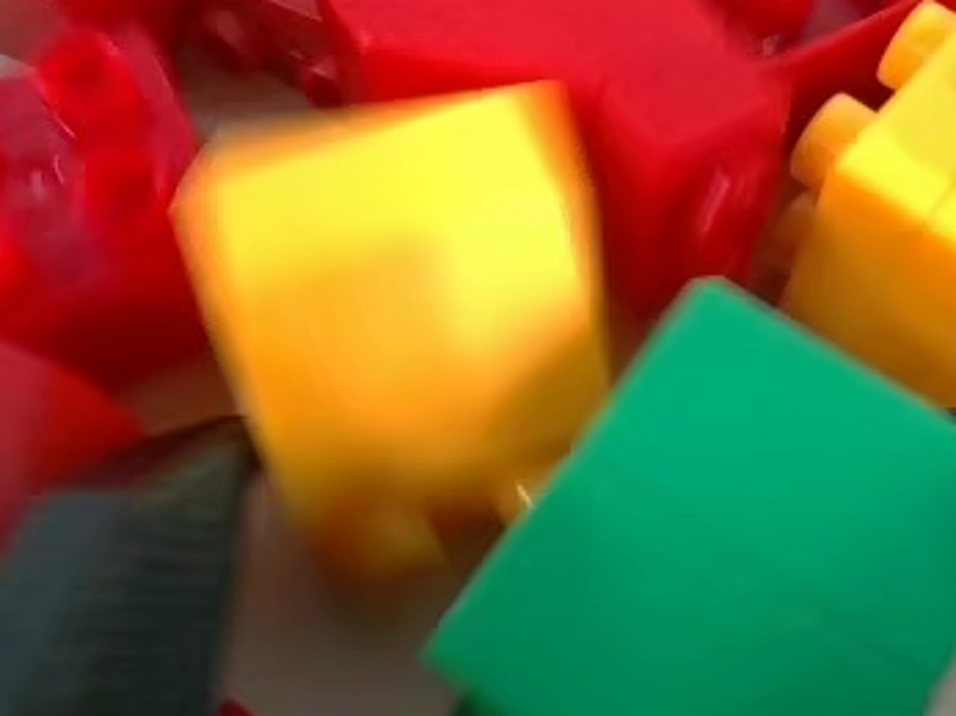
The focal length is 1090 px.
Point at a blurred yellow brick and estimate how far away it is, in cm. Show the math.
Pixel: (403, 320)
Edge pixels: (361, 110), (458, 520)
Size in the image = √((458 − 361)² + (520 − 110)²) = 421 px
True size ≈ 3.7 cm
Depth = focal length × true size ÷ size in the image = 1090 × 3.7 ÷ 421 = 9.6 cm
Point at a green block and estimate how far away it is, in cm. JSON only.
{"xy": [747, 626], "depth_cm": 8.0}
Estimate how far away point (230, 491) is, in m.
0.082
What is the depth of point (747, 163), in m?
0.101
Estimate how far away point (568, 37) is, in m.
0.101
